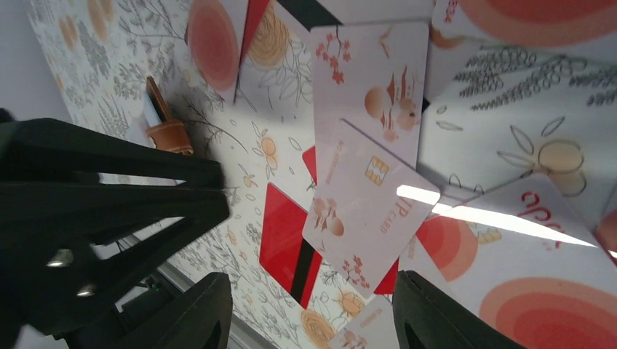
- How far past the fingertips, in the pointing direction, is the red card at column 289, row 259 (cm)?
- 9.8 cm
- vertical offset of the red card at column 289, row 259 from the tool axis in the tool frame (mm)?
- 72 mm down
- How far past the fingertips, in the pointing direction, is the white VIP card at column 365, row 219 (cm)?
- 5.6 cm
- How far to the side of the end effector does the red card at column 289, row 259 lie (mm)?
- 18 mm to the left
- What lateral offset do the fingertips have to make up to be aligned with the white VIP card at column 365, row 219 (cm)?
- 2.3 cm to the right
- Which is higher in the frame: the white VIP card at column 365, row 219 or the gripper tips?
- the white VIP card at column 365, row 219
